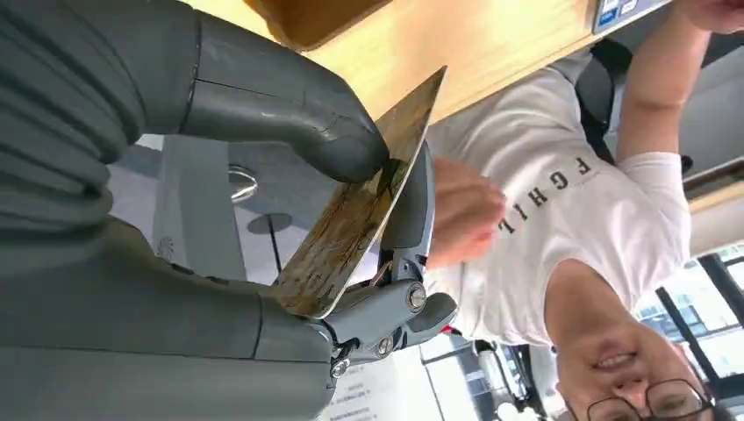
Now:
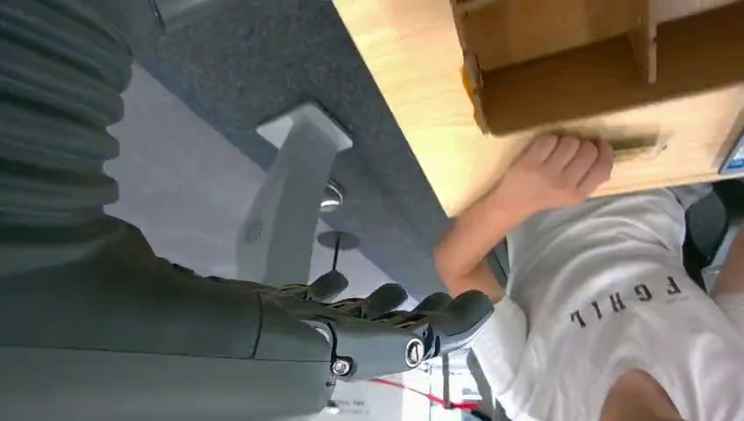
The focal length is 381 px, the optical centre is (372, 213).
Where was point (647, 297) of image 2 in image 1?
[564, 184]
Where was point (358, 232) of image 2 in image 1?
[287, 209]
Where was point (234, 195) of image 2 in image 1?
[138, 214]
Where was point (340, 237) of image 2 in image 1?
[271, 219]
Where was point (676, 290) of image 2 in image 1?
[587, 169]
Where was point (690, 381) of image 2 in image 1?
[616, 249]
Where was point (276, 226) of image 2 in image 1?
[186, 234]
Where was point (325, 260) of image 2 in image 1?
[263, 248]
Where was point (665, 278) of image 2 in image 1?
[575, 160]
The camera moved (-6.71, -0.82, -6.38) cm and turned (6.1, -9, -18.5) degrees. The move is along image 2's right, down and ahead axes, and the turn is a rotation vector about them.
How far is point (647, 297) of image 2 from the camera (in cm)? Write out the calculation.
In image 1: (564, 184)
Lens distortion: small
Without the rotation = (564, 184) rotated by (-6.1, 9, 18.5) degrees = (639, 303)
Shift in x = 639 - 647 = -8 px, too small to triangulate
Estimated depth ≈ 67.1 cm
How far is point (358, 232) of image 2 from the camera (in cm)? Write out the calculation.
In image 1: (287, 209)
Lens distortion: small
Without the rotation = (287, 209) rotated by (-6.1, 9, 18.5) degrees = (346, 232)
Shift in x = 346 - 358 = -12 px
Pixels from centre = 346 - 372 = -26 px
Depth = (focal length · move right - pixels from centre · move ahead) / shift = (381 · (-6.71) - (-26) · (-6.38)) / (-12) = (-2556.51 - 165.88) / (-12) = -2722.39 / (-12) = 226.9 cm
